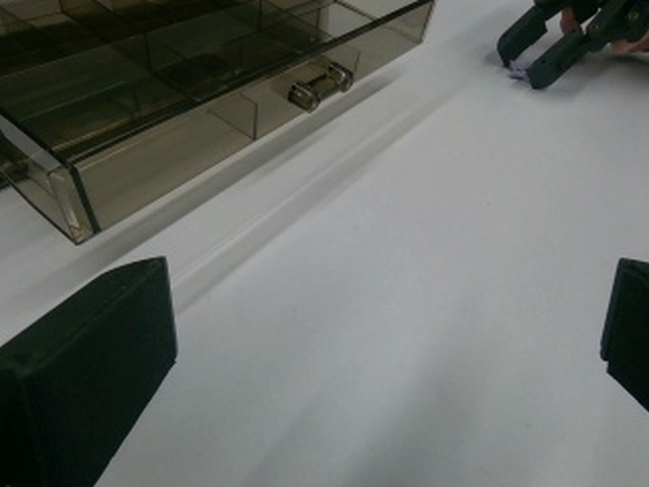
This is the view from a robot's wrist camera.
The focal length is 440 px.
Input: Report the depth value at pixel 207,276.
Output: 17.7 centimeters.
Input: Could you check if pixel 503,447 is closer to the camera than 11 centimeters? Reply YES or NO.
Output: NO.
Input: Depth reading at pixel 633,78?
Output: 34.6 centimeters.
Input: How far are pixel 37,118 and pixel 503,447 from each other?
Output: 22.5 centimeters.
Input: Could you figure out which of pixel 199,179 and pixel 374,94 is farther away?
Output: Pixel 374,94.
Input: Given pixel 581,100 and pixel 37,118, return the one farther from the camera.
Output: Pixel 581,100.
